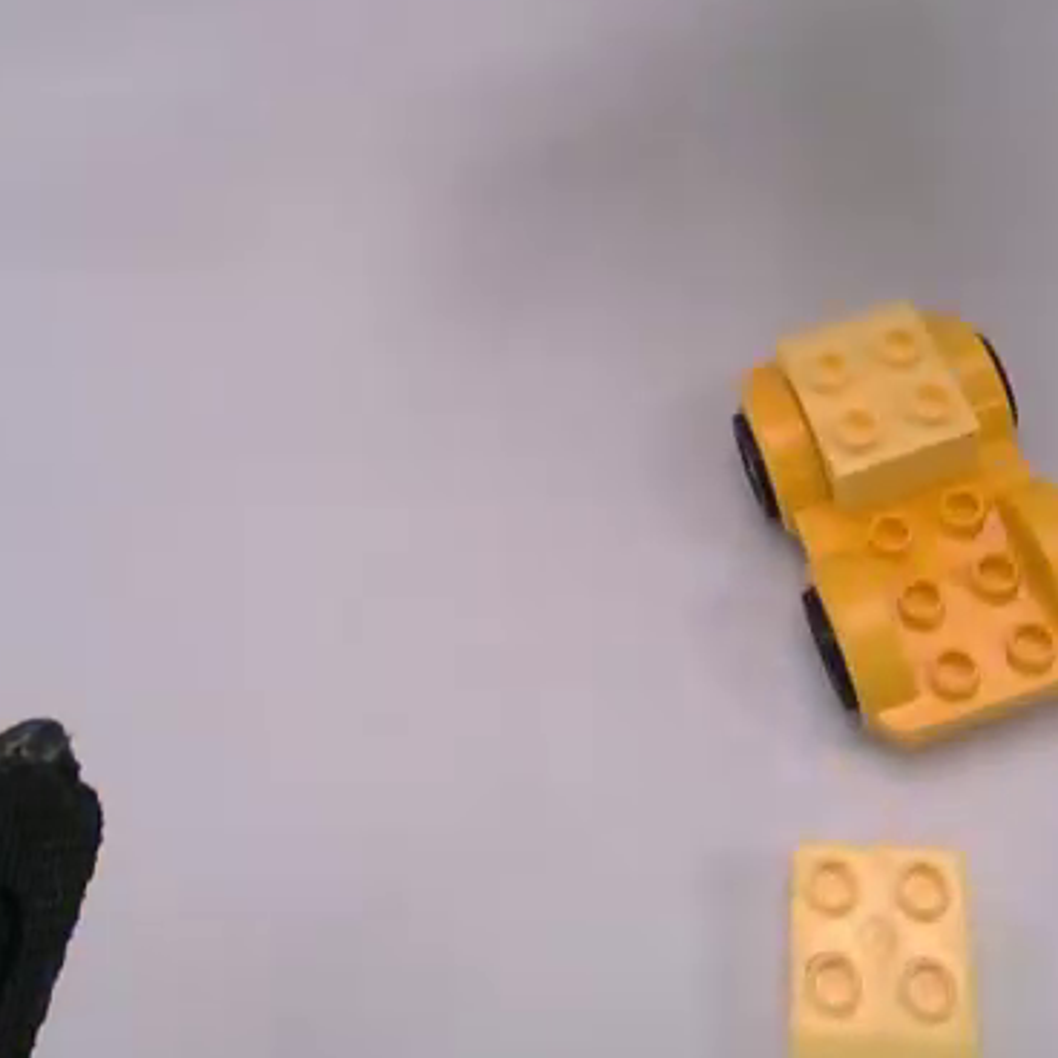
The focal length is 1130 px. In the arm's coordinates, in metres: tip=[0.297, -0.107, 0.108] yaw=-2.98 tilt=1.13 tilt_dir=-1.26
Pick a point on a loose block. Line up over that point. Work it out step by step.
Loose block: at (884, 950)
Where the gripper would land: (856, 1005)
Offset right in the image ≈ 0.005 m
Offset up in the image ≈ 0.008 m
Image right, in the arm's axes = (cos(yaw), sin(yaw)) = (cos(-2.98), sin(-2.98)) = (-0.987, -0.161)
Image up, in the arm's axes = (-sin(yaw), cos(yaw)) = (0.161, -0.987)
Move = offset right × image right + offset up × image up = 0.005 × (-0.987, -0.161) + 0.008 × (0.161, -0.987) = (-0.004, -0.009) m
New position = tip + move = (0.297, -0.107) + (-0.004, -0.009) = (0.293, -0.116) m
Length of the move = √((-0.004)² + (-0.009)²) = 0.010 m
Lined up before moving (within 0.02 m)? 0.010 < 0.02, so yes
